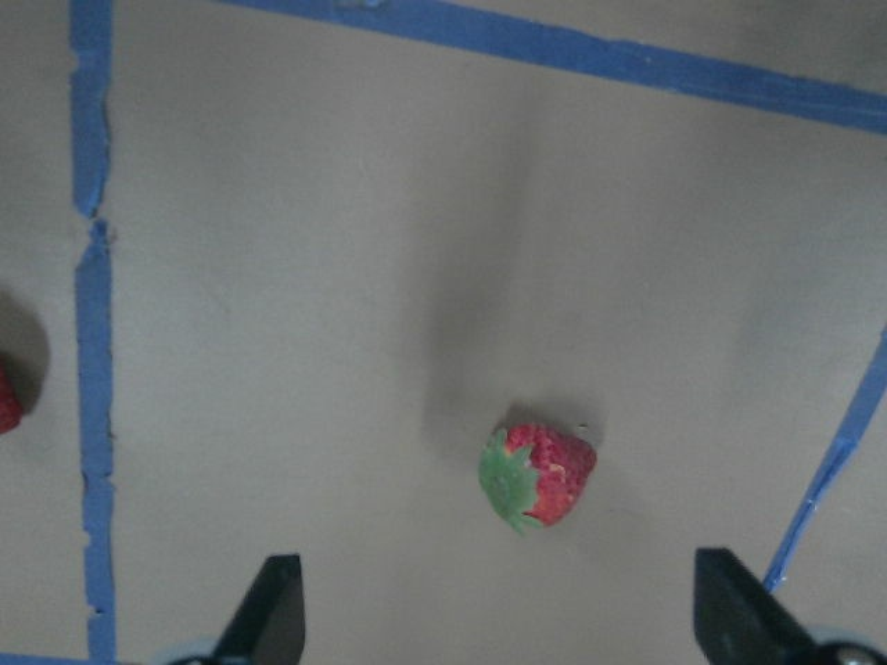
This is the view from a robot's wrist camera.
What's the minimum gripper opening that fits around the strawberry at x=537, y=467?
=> 31 millimeters
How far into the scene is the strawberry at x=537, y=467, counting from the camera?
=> 184 millimeters
